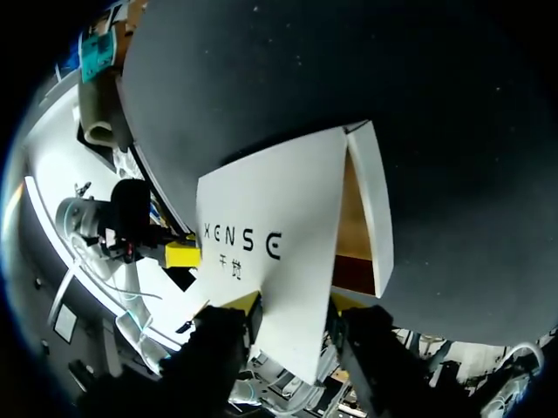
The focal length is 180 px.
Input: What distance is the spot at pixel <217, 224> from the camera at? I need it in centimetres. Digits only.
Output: 16.4
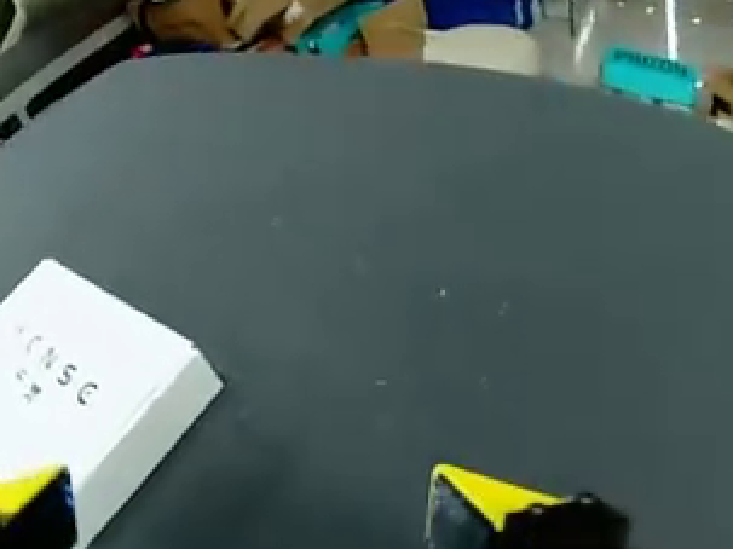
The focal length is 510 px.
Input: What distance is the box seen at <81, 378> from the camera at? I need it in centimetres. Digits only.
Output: 27.8
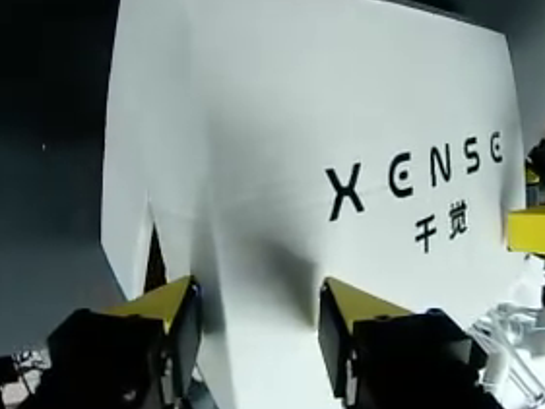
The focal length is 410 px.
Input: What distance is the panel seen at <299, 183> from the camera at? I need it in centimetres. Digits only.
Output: 11.2
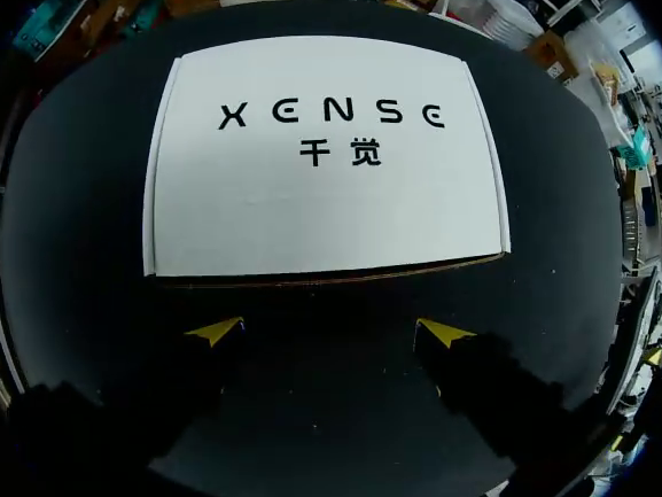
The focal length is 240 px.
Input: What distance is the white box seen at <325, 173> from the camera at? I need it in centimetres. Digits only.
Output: 9.7
